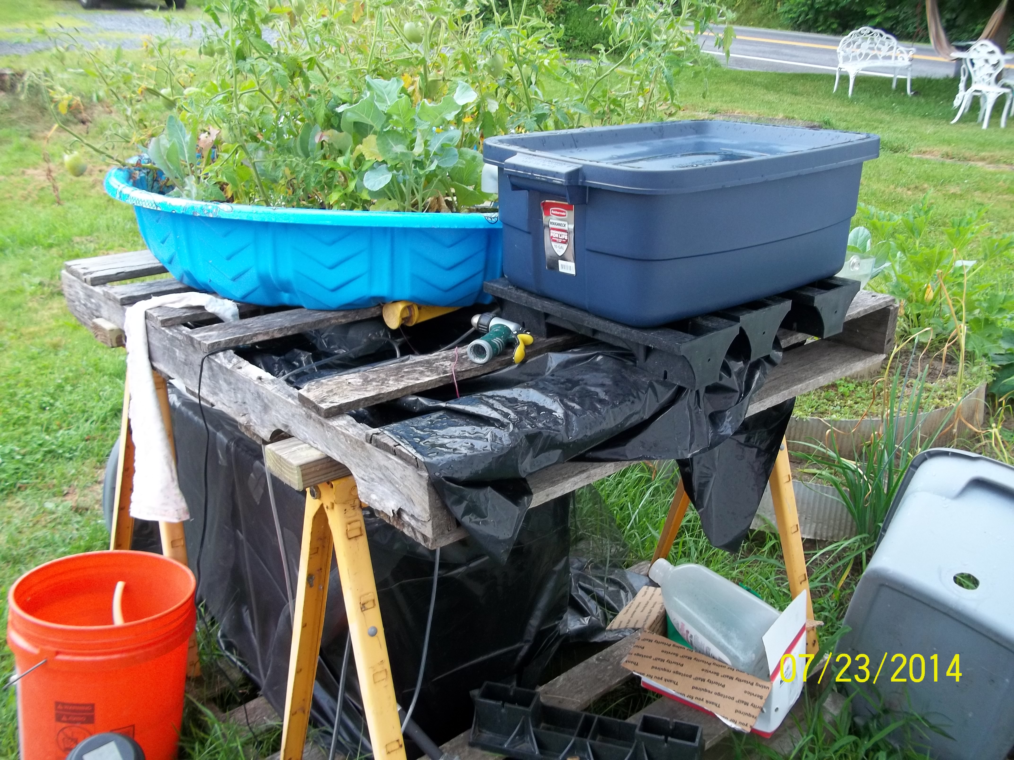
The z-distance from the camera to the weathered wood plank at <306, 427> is 191.6 centimeters.
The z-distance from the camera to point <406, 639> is 236.2 centimeters.
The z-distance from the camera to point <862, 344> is 243.0 centimeters.
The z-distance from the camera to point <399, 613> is 233.9 centimeters.
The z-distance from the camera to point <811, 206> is 206.9 centimeters.
